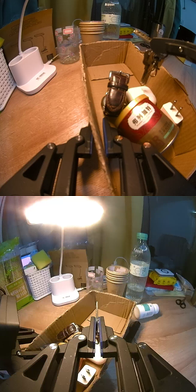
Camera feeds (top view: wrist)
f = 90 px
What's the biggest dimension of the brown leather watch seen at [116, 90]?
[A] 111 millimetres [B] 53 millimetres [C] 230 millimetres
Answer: B
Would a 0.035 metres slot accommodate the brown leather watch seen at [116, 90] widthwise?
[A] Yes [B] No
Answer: A
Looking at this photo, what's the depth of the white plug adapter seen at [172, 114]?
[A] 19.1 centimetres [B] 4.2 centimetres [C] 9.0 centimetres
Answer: C
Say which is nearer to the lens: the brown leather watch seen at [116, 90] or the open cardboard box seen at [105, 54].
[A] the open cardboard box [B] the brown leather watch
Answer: B
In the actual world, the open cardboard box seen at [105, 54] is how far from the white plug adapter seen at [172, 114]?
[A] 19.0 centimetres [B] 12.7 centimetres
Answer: A
